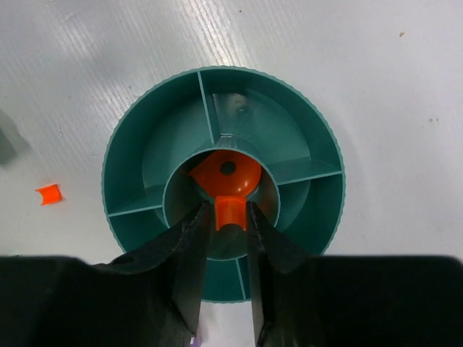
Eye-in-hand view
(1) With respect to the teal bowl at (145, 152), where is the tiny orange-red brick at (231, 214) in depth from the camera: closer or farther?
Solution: Closer.
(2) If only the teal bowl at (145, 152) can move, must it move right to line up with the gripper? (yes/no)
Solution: Yes.
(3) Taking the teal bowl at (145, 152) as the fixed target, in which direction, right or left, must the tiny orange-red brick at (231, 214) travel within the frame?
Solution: Left.
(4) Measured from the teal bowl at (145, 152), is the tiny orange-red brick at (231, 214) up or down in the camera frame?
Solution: Down.
